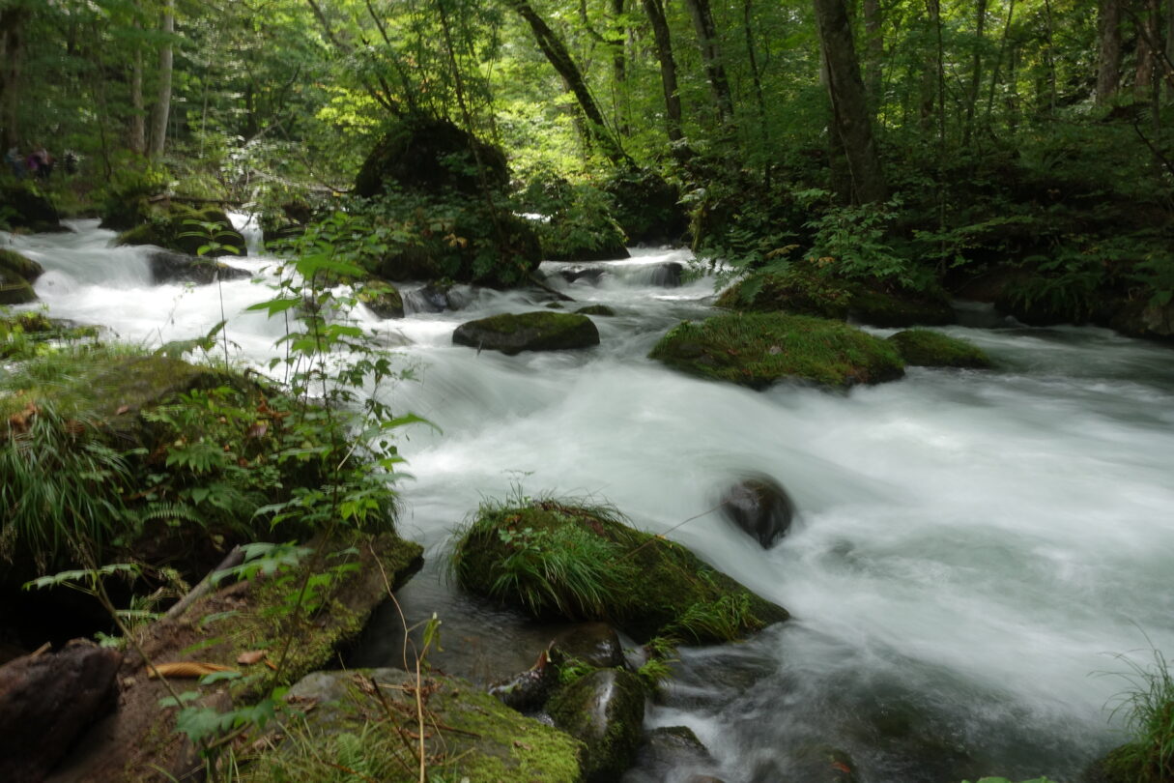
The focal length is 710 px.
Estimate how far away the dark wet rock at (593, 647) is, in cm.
315.6
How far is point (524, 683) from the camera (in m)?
2.80
